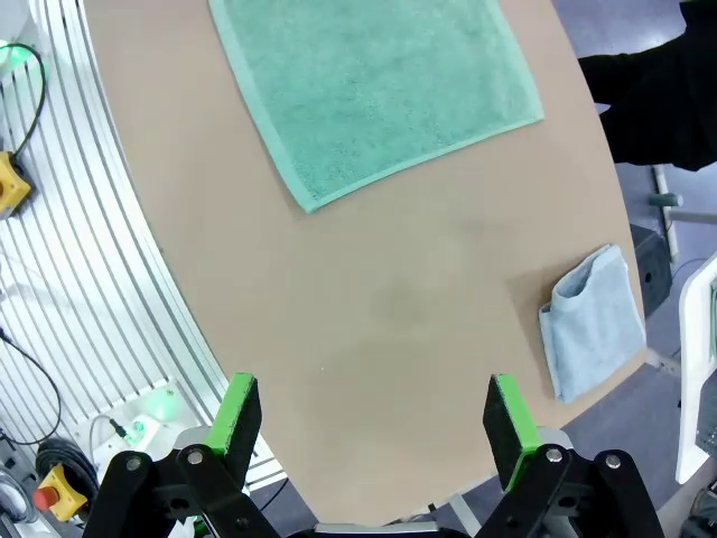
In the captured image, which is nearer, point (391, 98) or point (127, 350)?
point (391, 98)

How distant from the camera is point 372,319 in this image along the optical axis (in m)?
0.46

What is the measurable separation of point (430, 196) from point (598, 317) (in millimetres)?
305

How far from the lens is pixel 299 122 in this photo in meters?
0.41

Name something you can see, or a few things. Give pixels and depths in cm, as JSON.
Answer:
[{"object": "blue-grey towel", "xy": [594, 331], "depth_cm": 50.9}]

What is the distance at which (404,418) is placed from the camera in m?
0.49

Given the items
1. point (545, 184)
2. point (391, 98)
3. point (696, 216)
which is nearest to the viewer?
point (391, 98)

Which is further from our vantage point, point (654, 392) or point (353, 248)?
point (654, 392)

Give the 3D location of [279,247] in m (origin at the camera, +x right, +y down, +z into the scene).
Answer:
(-0.087, -0.033, 0.431)

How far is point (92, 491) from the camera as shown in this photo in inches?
21.01

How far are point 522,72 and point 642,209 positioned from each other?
5.236 feet

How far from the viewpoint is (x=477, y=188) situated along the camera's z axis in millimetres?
464

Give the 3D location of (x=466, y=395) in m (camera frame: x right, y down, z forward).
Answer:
(0.138, 0.153, 0.504)

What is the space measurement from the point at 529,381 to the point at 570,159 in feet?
1.02

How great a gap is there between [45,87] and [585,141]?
821mm

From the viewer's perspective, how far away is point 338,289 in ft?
1.48

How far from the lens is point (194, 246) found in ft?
1.35

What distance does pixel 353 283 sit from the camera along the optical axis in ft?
1.48
